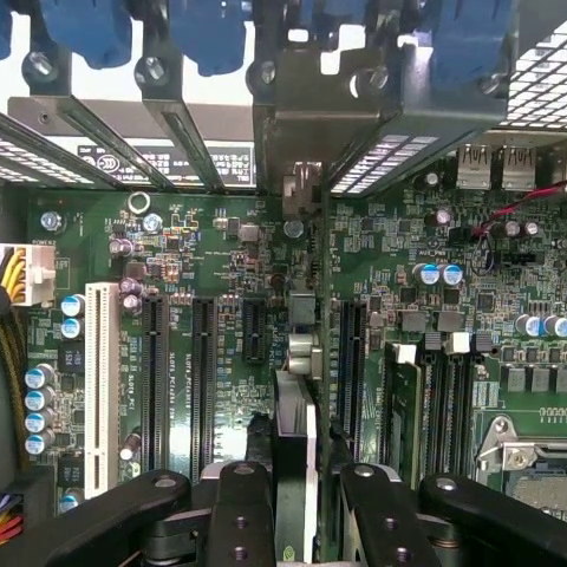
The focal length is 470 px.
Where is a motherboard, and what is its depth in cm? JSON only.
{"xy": [203, 249], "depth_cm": 19.4}
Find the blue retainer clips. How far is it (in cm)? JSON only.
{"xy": [84, 28], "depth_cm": 7.2}
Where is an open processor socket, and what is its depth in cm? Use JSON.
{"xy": [565, 471], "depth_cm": 20.0}
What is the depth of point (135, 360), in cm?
19.5
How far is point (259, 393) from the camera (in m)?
0.197
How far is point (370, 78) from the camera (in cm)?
8.6
